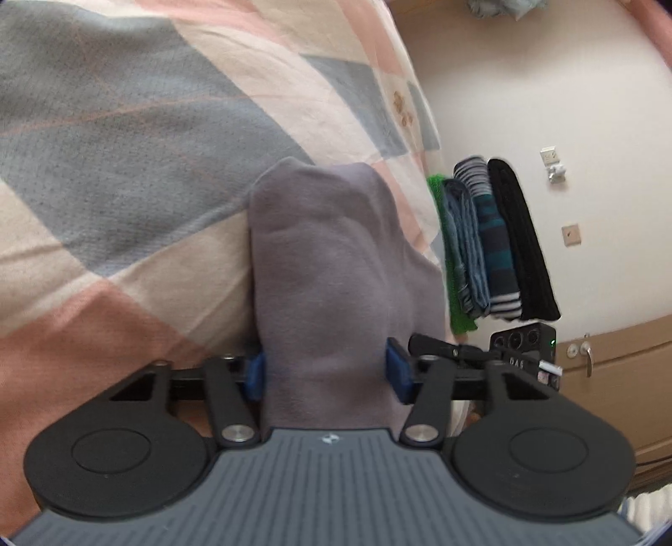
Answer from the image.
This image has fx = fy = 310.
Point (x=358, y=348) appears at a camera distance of 118mm.
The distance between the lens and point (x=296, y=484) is 45mm.
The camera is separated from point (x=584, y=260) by 1073mm.
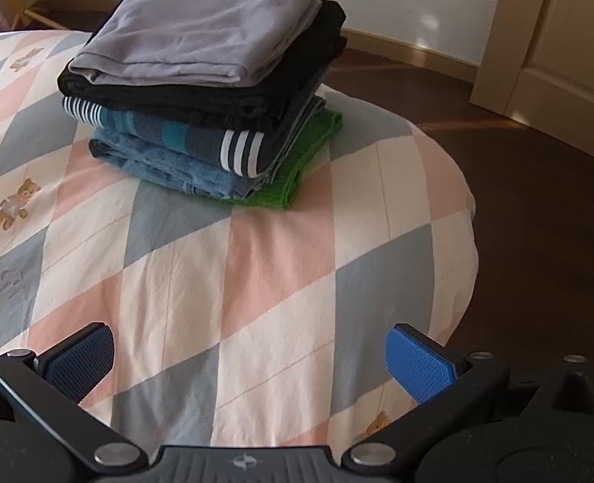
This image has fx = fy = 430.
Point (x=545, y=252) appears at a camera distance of 1023mm.
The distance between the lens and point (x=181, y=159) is 453mm.
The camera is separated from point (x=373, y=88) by 1303mm.
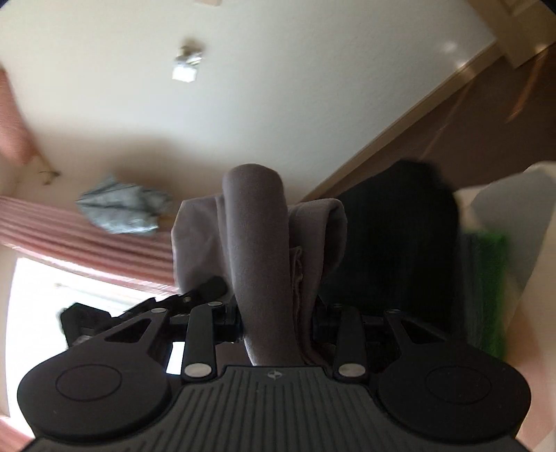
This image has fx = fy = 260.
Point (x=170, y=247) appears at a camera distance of 1772mm.
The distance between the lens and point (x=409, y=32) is 588mm.
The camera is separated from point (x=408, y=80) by 789mm.
